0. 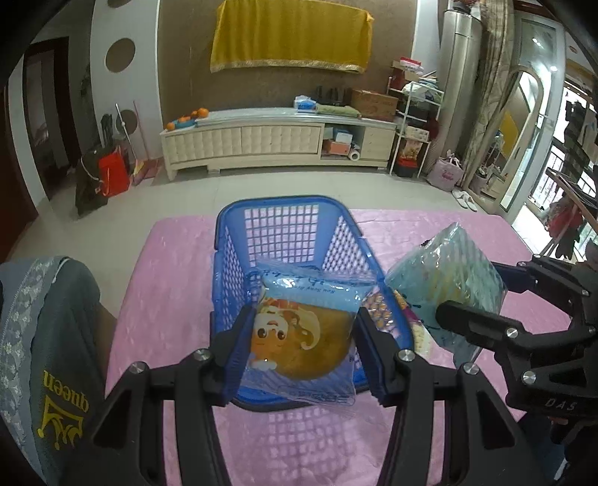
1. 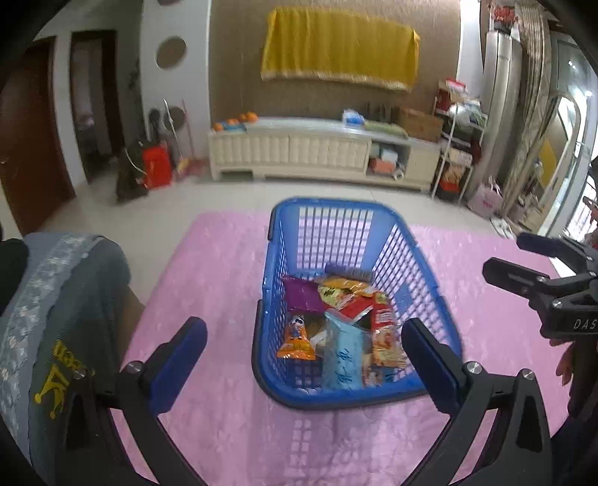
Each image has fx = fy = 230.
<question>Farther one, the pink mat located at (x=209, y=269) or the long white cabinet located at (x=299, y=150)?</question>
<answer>long white cabinet</answer>
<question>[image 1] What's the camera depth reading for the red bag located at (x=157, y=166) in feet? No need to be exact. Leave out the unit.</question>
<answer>5</answer>
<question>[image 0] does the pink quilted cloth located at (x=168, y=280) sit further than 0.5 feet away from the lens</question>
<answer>Yes</answer>
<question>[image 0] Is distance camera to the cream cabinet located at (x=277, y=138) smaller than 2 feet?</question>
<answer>No</answer>
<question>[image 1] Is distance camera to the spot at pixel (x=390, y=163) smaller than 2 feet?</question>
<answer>No</answer>
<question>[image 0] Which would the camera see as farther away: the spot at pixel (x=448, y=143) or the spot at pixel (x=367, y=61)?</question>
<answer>spot at pixel (x=448, y=143)</answer>
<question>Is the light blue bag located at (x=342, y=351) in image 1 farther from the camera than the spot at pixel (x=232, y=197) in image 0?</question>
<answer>No</answer>
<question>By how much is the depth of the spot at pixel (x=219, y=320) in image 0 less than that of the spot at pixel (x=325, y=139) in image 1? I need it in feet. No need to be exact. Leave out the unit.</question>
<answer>4</answer>
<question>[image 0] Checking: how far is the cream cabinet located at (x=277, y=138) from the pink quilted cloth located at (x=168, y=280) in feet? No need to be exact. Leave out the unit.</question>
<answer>4</answer>
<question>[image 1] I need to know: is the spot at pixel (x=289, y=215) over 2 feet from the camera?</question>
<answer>No</answer>
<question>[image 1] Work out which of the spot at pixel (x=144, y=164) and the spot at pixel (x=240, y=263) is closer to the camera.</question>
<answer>spot at pixel (x=240, y=263)</answer>
